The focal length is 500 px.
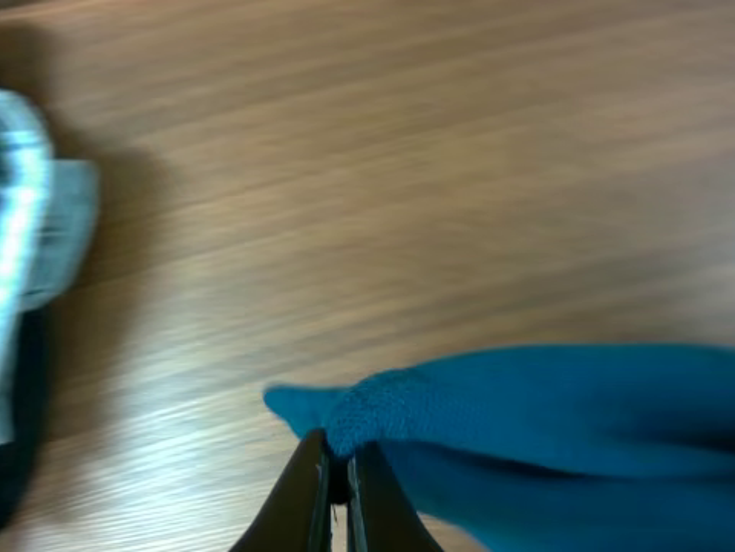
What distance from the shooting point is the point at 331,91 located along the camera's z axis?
26.0cm

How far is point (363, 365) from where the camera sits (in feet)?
0.74

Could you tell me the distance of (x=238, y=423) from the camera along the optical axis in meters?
0.22

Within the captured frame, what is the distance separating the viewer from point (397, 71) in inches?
10.33

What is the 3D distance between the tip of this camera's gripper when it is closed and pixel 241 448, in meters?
0.14

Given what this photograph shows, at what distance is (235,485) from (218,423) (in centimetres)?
2.7

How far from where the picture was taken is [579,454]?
0.687 feet

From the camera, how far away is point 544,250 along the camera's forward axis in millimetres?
237

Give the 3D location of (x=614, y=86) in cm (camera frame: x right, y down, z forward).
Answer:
(12.6, -9.6, 25.8)

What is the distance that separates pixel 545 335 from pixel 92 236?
22.4 cm

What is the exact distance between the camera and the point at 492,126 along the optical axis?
25.4cm

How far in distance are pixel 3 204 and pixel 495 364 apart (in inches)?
8.22

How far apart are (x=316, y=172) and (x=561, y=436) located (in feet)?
0.54

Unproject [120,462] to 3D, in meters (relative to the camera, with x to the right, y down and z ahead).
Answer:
(-0.111, 0.083, 0.216)

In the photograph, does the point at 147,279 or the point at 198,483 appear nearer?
the point at 198,483

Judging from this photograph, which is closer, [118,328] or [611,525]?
[611,525]

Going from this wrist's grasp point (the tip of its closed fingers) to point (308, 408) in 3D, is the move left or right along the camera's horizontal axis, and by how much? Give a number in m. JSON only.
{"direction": "left", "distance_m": 0.021}

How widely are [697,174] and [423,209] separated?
13.3 cm

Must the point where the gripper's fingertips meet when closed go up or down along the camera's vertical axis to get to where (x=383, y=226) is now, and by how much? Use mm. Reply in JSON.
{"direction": "up", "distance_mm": 58}

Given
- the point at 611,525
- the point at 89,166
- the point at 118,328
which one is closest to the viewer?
the point at 611,525

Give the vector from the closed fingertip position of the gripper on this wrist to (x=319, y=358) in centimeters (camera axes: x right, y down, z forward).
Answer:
(-1.7, 0.3, 13.1)

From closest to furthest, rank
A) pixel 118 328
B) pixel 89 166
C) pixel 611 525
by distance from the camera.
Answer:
pixel 611 525 → pixel 118 328 → pixel 89 166

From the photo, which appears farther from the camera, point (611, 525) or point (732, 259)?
point (732, 259)

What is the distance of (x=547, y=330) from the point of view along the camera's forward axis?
0.747ft

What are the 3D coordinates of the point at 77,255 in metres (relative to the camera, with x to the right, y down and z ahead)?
(-0.145, -0.010, 0.240)

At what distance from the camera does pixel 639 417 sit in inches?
8.42

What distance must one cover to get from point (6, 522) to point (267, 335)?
0.14 m
